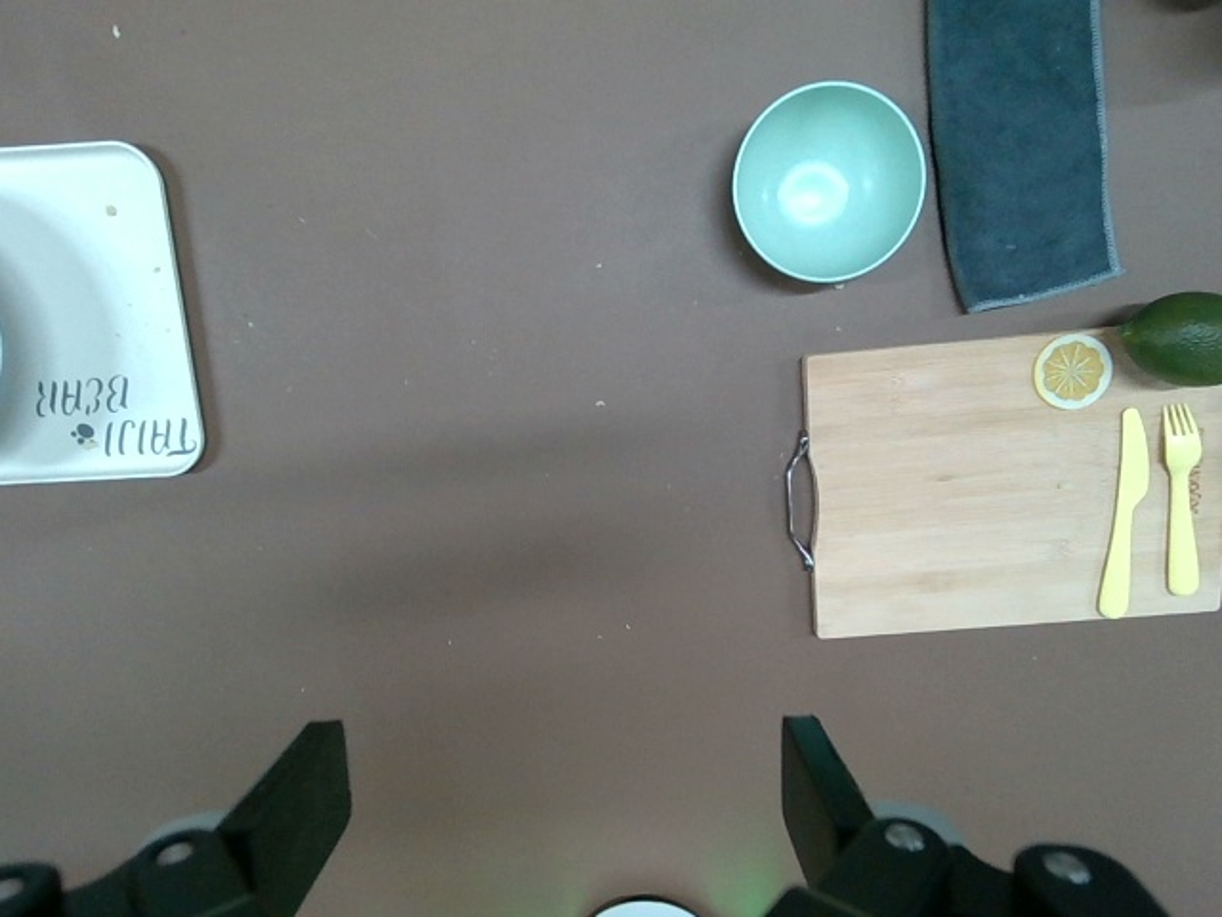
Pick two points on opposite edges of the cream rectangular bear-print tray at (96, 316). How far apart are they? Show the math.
Physical size: about 27.2 cm
Opposite edges: (103, 142), (103, 480)
Apparent size = 480 - 142 = 338 px
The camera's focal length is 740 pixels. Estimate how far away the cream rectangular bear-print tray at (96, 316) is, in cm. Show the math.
Distance from the camera = focal length * physical size / apparent size = 740 * 27.2 / 338 = 59.6 cm
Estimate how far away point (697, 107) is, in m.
0.552
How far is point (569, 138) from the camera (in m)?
0.559
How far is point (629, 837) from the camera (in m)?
0.673
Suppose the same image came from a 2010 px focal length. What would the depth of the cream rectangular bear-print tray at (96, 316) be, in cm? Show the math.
Distance from the camera = focal length * physical size / apparent size = 2010 * 27.2 / 338 = 161.8 cm
